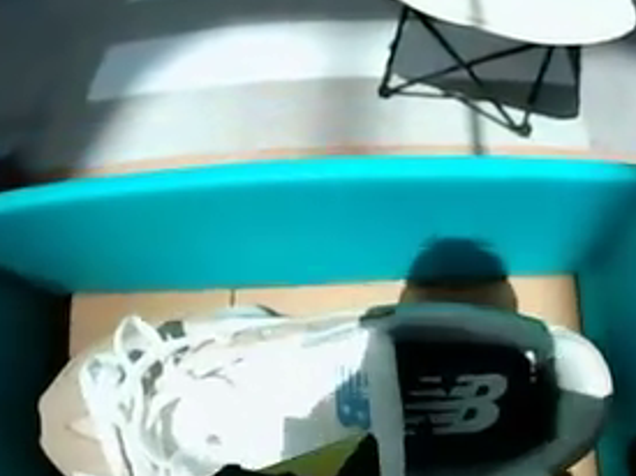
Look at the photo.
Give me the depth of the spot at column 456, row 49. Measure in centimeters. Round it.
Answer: 124 cm
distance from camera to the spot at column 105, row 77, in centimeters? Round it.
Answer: 140 cm
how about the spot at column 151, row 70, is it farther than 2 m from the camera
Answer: no
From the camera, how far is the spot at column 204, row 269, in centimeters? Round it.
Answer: 26 cm
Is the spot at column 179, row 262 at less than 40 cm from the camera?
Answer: yes
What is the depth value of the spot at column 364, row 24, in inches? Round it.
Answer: 53 in
